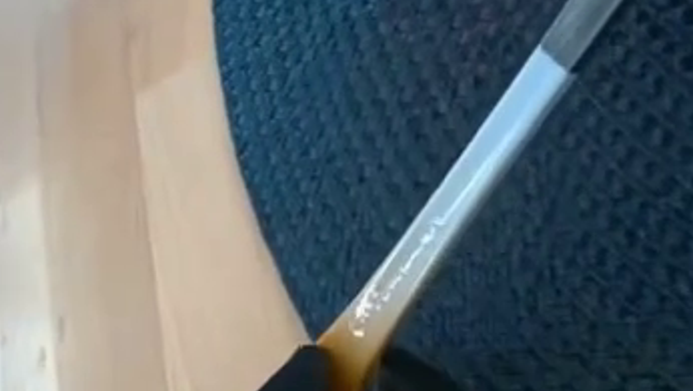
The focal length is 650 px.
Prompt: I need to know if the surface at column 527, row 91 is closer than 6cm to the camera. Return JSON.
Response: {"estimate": false}

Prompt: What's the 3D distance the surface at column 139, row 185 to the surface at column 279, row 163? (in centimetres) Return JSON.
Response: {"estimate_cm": 5.1}

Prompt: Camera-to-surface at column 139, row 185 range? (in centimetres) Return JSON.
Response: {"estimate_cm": 18.1}

